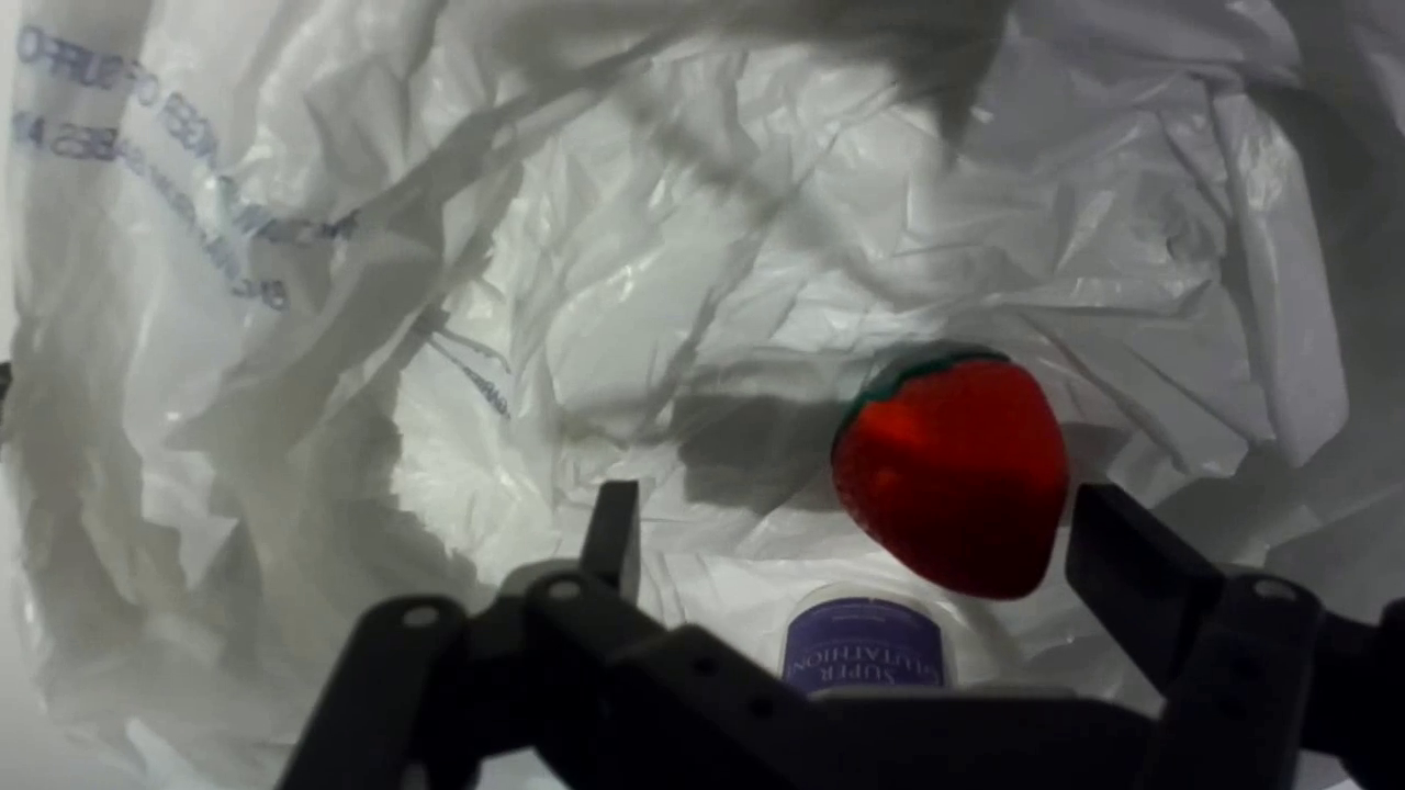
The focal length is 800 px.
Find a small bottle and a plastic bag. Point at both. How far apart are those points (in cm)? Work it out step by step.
Small bottle: at (865, 640), depth: about 19.2 cm
Plastic bag: at (470, 256), depth: about 17.3 cm
Offset in the image plane: about 12.5 cm
Depth offset = 19.2 - 17.3 = 1.9 cm
Straight-line distance = sqrt(offset in the image plane^2 + depth offset^2) = sqrt(12.5^2 + 1.9^2) = 12.6 cm
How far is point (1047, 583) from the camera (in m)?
0.198
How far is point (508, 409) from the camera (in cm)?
19.2
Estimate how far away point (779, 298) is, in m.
0.166
